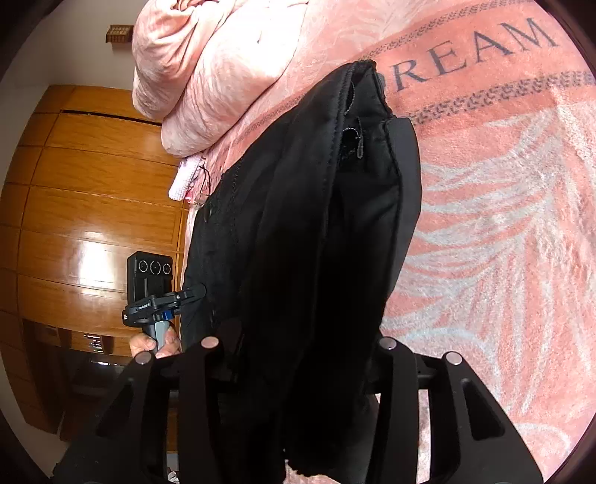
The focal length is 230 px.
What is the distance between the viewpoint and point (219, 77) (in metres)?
0.33

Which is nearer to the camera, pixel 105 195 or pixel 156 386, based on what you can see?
pixel 156 386

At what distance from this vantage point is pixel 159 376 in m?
0.06

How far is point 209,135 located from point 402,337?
0.60 meters

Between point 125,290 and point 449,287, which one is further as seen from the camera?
point 125,290

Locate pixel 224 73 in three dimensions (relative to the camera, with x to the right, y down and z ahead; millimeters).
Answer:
(-140, -318, 322)

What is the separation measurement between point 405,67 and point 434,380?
0.717ft

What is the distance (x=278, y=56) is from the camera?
1.005 ft

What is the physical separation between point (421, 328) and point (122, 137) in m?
2.44

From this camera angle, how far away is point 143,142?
1.62 m

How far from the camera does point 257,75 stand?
1.040 ft

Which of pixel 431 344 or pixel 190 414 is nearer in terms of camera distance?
pixel 190 414

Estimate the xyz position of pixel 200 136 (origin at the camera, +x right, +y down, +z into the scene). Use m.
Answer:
(-0.273, -0.297, 0.539)

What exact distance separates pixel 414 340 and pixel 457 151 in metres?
0.12

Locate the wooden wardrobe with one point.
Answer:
(93,223)

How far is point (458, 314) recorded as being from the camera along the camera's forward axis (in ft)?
0.33

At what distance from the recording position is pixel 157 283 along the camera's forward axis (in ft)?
1.04

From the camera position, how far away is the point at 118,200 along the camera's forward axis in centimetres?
148.3
